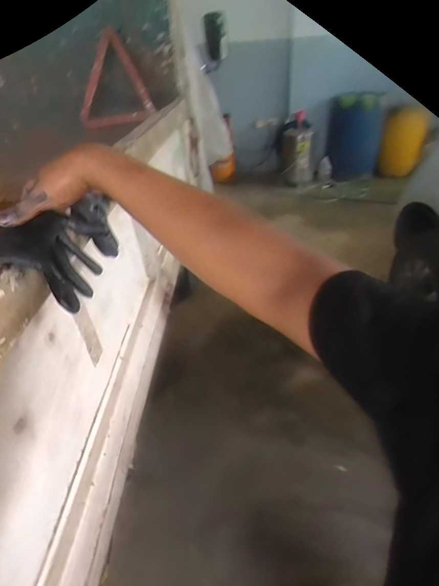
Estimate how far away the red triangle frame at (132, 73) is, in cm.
155.8
